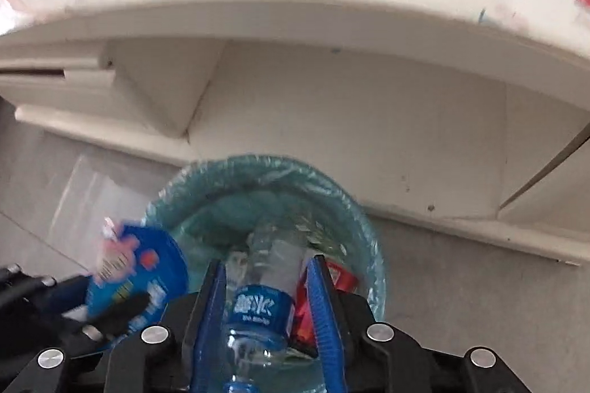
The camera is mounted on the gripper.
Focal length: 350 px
Query: To grab the blue liner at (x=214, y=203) from the side while staying clear of the blue packet at (x=119, y=272), approach from its right or left side, camera's view?
Result: right
Query: If y coordinates were measured upward from the bottom edge of the photo, which of the blue liner or the blue packet at (x=119, y=272) would have the larger y?
Result: the blue liner
Query: Does the blue packet at (x=119, y=272) fall inside the right half of the frame?
Result: no
